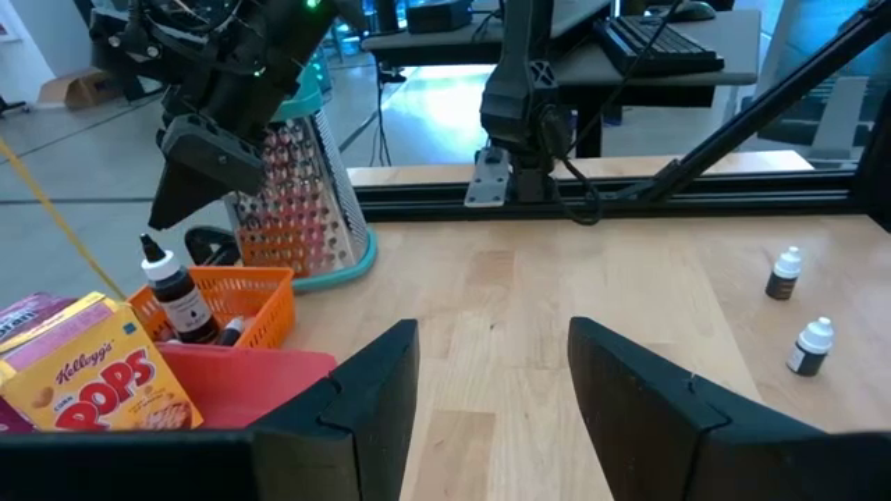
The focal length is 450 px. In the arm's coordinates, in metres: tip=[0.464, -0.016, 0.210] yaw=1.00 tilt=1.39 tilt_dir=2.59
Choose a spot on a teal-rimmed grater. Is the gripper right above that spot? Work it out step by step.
Teal-rimmed grater: at (301, 195)
Spot straight below the gripper: below the picture
Offset right in the picture ~ -0.171 m
Offset up in the picture ~ 0.340 m
Picture right, in the arm's axes = (cos(yaw), sin(yaw)) = (cos(1.00), sin(1.00)) = (0.540, 0.841)
Picture up, in the arm's axes = (-sin(yaw), cos(yaw)) = (-0.841, 0.540)
Move = offset right * picture right + offset up * picture up = -0.171 * (0.540, 0.841) + 0.340 * (-0.841, 0.540) = (-0.378, 0.040) m
New position = tip + move = (0.464, -0.016) + (-0.378, 0.040) = (0.086, 0.024) m
Distance to move = sqrt((-0.378)**2 + 0.040**2) = 0.380 m
Lined up (within 0.02 m)? 0.380 >= 0.02, so no
